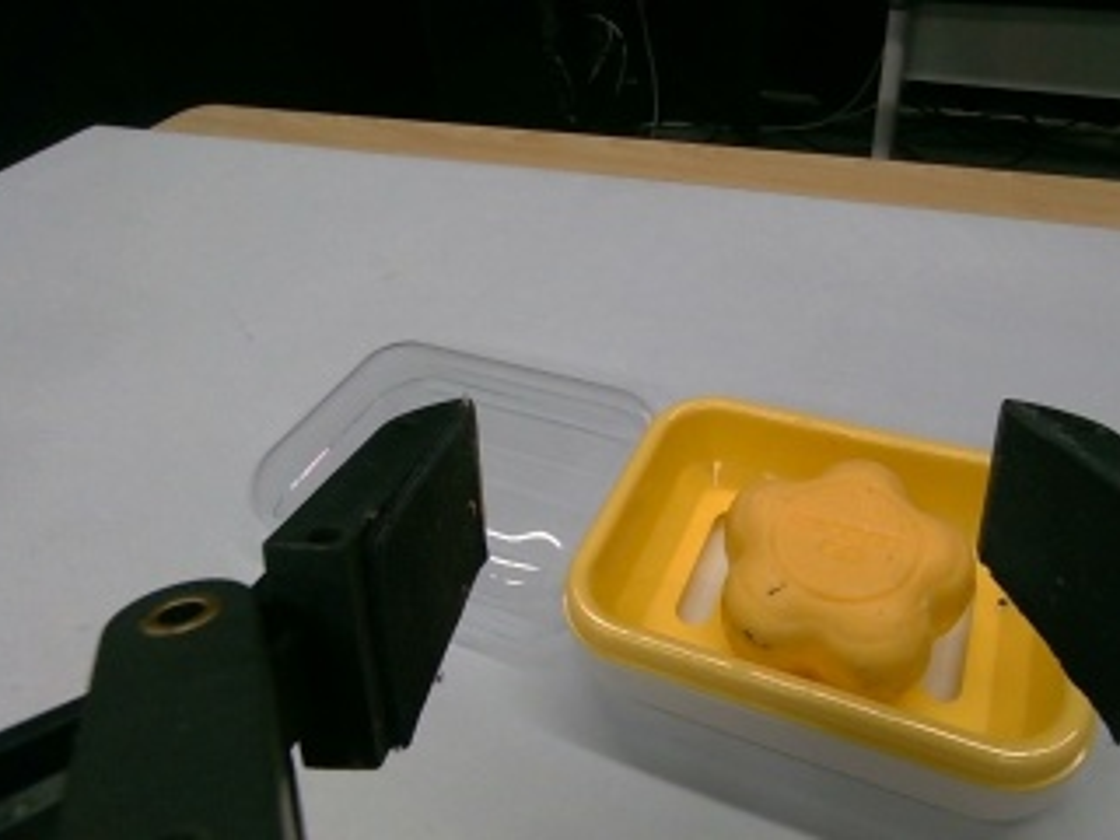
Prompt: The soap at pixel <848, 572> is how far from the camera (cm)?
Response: 18.3 cm

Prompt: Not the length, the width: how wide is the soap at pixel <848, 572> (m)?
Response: 0.063 m

